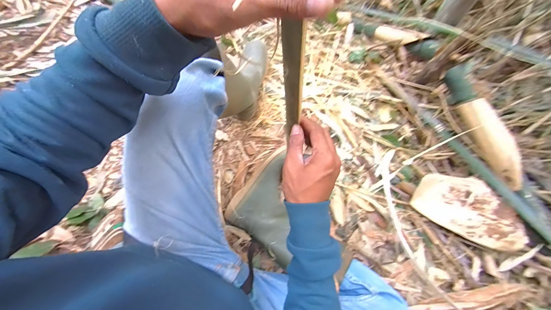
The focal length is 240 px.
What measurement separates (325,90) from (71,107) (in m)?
0.67

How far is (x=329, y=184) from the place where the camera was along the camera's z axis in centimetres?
30.5

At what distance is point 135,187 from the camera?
0.36 meters

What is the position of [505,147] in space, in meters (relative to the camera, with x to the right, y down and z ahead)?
(0.669, -0.021, 0.700)

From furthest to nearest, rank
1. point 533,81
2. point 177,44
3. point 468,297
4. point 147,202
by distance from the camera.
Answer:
1. point 533,81
2. point 468,297
3. point 147,202
4. point 177,44

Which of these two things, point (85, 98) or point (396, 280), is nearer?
point (85, 98)

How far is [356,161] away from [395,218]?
187 millimetres

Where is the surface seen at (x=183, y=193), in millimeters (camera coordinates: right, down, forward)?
(-145, 60, 380)

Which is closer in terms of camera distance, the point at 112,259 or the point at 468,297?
the point at 112,259

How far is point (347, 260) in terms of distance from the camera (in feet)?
1.82

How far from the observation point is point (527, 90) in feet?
3.80

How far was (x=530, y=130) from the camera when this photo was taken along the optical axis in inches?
28.17

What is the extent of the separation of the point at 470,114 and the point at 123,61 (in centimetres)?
92.2

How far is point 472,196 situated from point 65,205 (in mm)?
876

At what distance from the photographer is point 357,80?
86.4 centimetres

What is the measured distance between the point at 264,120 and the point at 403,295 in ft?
1.94

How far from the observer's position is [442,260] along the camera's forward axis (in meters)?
0.67

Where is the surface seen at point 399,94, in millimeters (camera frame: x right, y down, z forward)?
(434, -212, 838)

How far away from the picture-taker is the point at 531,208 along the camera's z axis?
0.69m

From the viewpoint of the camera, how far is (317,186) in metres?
0.29

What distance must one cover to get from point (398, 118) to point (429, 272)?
474 millimetres

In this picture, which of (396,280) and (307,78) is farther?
(307,78)

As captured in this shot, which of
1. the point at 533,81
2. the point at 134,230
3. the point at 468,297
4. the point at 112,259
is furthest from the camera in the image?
the point at 533,81
